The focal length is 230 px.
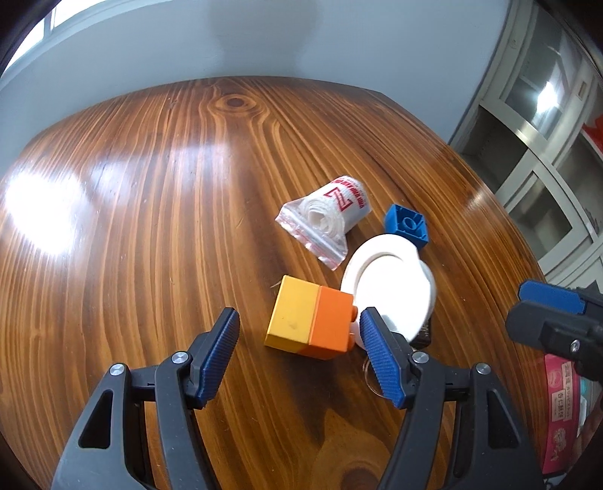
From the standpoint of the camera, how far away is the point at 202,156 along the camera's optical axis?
208 millimetres

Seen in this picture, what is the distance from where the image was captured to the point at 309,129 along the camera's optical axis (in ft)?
0.904

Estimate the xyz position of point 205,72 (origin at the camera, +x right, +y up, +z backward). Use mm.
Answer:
(-216, 418, -391)

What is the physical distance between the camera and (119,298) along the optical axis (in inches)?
4.64

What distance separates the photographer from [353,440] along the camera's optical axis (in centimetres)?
9.9

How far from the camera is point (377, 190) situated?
0.743ft

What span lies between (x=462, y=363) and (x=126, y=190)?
0.327 metres

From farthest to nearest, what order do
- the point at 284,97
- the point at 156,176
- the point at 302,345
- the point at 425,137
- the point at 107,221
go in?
the point at 425,137 > the point at 284,97 > the point at 156,176 > the point at 107,221 > the point at 302,345

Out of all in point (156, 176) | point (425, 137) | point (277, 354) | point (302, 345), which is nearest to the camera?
point (302, 345)

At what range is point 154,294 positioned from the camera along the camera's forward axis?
0.126 m

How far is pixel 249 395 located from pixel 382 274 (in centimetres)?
10.0

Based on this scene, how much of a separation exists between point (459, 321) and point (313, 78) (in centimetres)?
63.5

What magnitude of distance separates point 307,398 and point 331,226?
0.106 m

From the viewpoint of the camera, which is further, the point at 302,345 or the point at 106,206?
the point at 106,206

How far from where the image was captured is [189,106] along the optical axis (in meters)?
0.276

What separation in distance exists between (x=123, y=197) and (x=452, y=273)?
1.027ft

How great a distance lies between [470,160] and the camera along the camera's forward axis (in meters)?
0.955

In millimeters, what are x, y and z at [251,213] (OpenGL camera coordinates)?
(-36, 30, -177)

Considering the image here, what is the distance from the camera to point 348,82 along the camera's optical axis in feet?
1.748

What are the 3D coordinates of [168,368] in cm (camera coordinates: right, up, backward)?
(-4.5, -4.1, -6.5)

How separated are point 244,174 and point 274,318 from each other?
0.146 meters

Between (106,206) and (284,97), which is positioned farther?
(284,97)

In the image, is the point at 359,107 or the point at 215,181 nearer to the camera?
the point at 215,181
